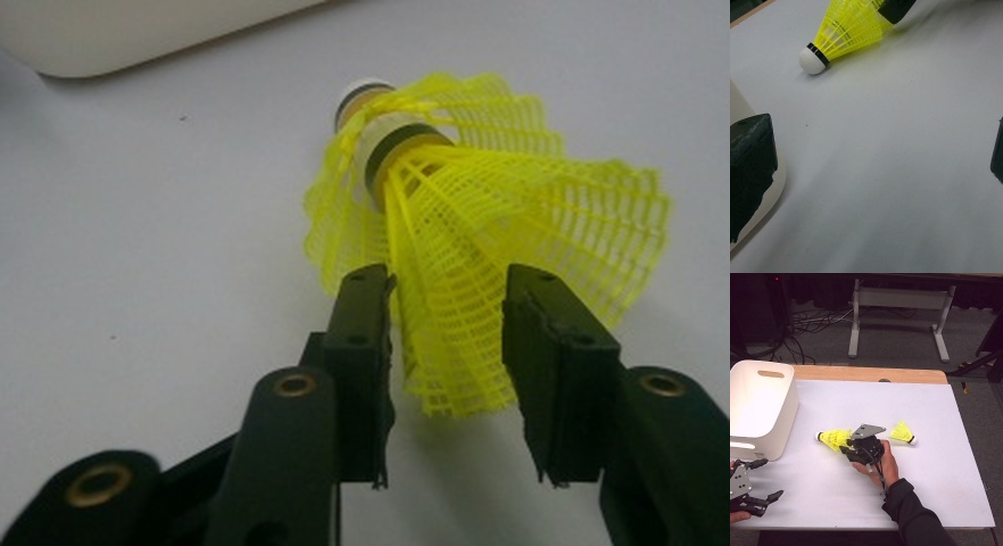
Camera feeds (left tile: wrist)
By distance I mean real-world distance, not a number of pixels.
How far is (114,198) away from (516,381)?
146 mm

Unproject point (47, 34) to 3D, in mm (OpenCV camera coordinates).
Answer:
(-116, -87, 190)

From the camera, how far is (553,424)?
7.1cm

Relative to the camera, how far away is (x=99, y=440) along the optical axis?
124 mm

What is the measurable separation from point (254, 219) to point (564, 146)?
109 millimetres

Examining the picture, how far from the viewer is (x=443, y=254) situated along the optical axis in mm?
97

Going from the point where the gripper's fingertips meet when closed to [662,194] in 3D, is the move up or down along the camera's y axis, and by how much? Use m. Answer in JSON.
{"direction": "up", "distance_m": 0.032}

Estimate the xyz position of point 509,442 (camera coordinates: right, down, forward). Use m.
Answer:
(0.034, 0.040, 0.113)

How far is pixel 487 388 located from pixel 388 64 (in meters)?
0.155

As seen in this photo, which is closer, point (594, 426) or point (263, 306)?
point (594, 426)

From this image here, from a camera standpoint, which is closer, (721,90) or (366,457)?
(366,457)

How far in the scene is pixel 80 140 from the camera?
0.193 meters

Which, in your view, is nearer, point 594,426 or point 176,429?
point 594,426

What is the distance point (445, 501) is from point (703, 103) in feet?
0.575

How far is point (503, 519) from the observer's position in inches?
4.10

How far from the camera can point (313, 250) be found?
15.0 cm

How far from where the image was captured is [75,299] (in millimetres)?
149

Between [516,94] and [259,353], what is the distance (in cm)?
13.8

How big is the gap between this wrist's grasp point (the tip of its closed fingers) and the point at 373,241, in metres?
0.026

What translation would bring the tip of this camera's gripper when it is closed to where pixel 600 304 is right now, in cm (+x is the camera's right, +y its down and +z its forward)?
(4.1, 0.1, 0.7)

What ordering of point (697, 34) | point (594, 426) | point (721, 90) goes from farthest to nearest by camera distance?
point (697, 34), point (721, 90), point (594, 426)

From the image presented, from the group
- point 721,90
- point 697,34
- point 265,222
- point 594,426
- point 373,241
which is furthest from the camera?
point 697,34

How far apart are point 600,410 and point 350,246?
0.079 metres

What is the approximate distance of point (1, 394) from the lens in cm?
13.3

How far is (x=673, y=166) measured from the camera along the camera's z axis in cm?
16.0

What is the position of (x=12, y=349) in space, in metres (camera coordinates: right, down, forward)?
(-0.095, 0.021, 0.141)

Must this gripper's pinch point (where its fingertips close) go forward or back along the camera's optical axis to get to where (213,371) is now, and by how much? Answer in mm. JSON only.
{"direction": "forward", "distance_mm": 20}
